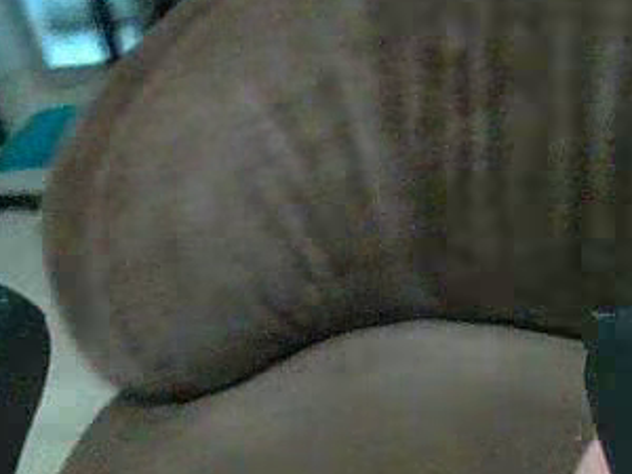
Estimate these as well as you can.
[INFO] the spot at pixel 540,119 camera range: 0.663 m
[INFO] sensor-to-spot at pixel 462,226 distance: 0.719 m
[INFO] depth to the spot at pixel 306,300: 0.758 m
